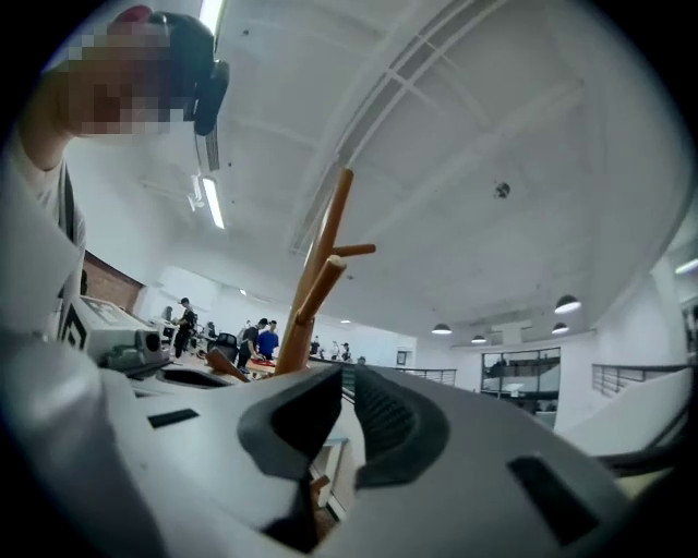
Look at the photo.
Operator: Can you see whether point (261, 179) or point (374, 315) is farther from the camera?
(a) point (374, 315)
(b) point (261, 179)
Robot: (a) point (374, 315)
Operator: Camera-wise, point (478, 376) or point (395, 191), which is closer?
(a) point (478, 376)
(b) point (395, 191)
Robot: (b) point (395, 191)
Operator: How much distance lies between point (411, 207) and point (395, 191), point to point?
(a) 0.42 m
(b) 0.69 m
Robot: (a) 0.42 m
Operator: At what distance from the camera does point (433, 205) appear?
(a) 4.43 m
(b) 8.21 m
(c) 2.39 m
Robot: (c) 2.39 m
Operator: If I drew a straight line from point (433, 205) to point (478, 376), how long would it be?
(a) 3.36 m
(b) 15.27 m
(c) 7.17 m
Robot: (c) 7.17 m
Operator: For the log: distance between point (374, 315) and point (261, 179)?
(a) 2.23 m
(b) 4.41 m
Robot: (b) 4.41 m
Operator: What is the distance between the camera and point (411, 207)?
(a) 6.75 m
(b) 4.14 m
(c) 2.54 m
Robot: (c) 2.54 m
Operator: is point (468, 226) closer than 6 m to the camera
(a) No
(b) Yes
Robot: (b) Yes
